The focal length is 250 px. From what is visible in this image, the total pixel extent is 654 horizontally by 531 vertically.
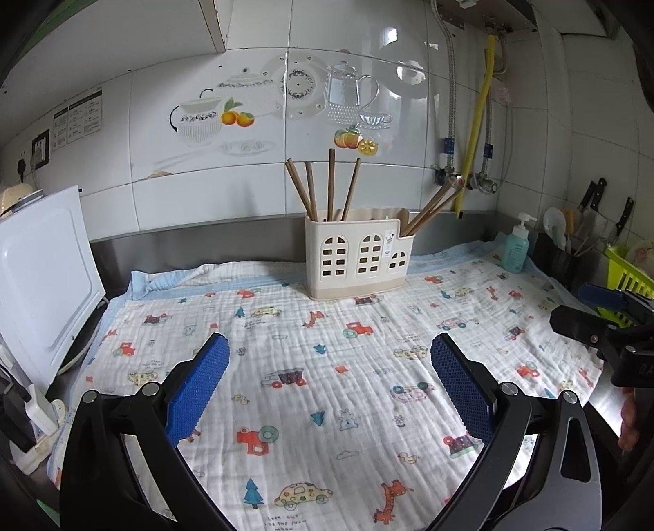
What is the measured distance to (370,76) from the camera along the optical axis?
1.393ft

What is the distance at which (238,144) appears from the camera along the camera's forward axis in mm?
424

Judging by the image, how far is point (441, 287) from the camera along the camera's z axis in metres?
0.481

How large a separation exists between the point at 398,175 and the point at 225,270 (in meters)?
0.433

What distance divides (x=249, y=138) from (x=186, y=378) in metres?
0.464

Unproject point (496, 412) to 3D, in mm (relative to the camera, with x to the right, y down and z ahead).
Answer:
(54, 48, 58)

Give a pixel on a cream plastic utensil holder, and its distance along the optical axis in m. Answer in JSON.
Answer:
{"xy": [357, 256], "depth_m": 0.414}

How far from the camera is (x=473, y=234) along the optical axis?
665 millimetres

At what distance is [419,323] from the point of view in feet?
1.241

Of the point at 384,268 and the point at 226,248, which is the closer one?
the point at 384,268

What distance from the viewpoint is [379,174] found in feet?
1.755

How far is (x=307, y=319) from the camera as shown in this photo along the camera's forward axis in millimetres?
388

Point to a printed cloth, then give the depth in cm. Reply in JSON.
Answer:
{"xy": [311, 367], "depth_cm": 30.1}

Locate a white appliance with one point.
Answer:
(41, 277)

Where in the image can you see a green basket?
(630, 273)

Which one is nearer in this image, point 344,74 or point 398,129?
point 344,74

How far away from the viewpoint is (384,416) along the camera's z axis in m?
0.236

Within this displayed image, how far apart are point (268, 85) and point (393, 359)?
1.706 ft

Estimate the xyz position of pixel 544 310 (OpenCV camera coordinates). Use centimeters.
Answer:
(46.3, 9.9, 39.0)

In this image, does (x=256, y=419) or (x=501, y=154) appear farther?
(x=501, y=154)

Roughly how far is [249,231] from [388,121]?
38.3 cm
